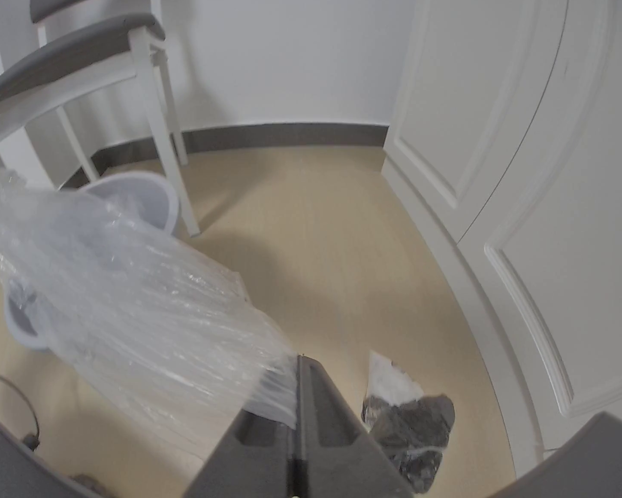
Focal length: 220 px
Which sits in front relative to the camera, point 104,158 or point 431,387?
That's point 431,387.

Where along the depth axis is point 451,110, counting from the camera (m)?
It's roughly 0.355 m from the lens.

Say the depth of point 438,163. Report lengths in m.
The depth is 0.429 m.

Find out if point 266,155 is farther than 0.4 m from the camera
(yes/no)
Yes.

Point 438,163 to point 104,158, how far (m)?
Best guess: 1.131 m.

